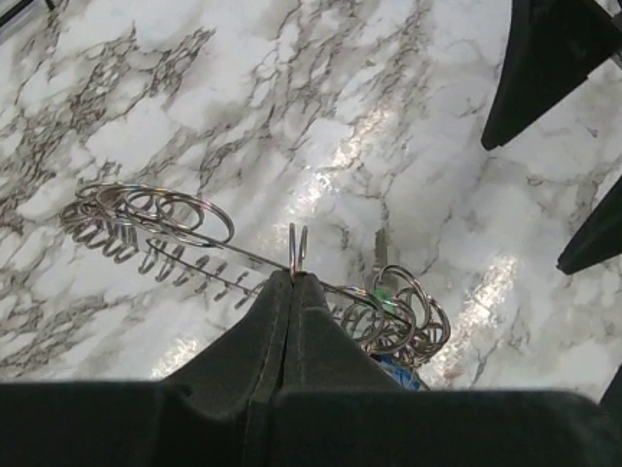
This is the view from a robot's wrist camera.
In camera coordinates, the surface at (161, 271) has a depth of 365 mm.
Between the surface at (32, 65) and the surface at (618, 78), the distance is 449 mm.
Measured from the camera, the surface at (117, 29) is 403 mm away.
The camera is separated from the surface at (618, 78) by 449 mm.
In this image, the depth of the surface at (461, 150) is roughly 415 mm.
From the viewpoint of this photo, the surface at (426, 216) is 399 mm away.
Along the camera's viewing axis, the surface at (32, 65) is 388 mm out.
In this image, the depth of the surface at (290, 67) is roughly 413 mm.
